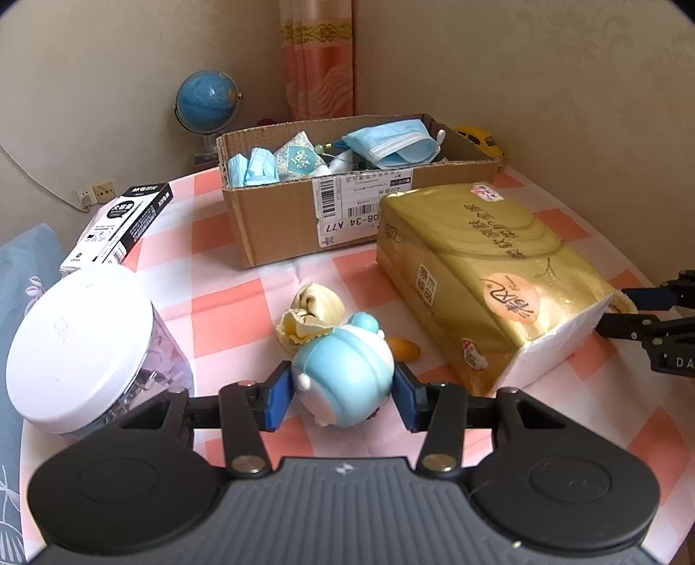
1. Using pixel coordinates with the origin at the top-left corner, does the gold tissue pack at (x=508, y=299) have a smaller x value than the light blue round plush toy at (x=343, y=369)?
No.
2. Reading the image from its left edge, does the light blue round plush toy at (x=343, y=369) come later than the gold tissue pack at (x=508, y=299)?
No.
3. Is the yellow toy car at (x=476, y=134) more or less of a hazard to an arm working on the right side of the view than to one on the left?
More.
